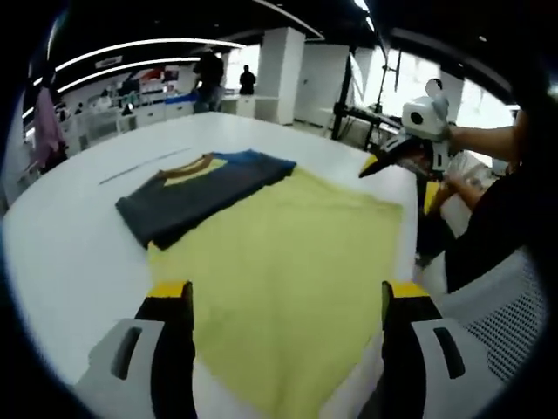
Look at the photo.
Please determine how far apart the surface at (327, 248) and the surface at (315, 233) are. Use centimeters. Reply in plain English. The estimated distance from the surface at (315, 233) to the surface at (327, 248) is 2.8 cm.
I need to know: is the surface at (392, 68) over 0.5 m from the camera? Yes
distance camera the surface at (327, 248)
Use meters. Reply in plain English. The surface at (327, 248) sits 0.222 m from the camera.
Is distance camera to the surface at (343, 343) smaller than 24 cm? Yes
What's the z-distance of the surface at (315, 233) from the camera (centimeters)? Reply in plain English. In camera coordinates, the surface at (315, 233) has a depth of 24.1 cm.
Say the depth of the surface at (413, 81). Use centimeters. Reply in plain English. The camera sees the surface at (413, 81) at a depth of 282.4 cm.
